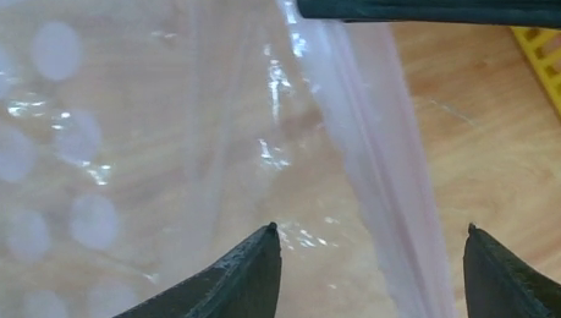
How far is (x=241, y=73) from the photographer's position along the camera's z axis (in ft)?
1.151

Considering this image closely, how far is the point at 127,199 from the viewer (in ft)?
1.087

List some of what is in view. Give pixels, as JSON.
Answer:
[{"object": "zipper", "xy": [388, 159]}]

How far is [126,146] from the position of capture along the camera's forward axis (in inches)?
13.31

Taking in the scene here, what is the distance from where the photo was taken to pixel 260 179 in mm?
337

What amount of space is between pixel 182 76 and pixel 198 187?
71 mm

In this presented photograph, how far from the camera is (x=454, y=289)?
0.327 metres

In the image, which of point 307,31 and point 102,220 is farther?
point 102,220

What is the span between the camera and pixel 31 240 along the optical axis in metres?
0.325

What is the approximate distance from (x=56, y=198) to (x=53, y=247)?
0.028 meters

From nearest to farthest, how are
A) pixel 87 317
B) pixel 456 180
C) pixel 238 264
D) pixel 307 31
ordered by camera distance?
1. pixel 238 264
2. pixel 307 31
3. pixel 87 317
4. pixel 456 180

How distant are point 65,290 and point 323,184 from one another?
0.521ft

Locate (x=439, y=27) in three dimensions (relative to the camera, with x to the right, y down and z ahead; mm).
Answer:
(113, -94, 364)

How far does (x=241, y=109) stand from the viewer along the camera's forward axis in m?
0.346

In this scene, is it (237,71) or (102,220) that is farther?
(237,71)

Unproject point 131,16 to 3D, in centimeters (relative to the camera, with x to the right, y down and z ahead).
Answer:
(-9.1, -8.9, 35.6)

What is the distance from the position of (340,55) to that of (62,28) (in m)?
0.259

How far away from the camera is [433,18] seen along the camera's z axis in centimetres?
12.0
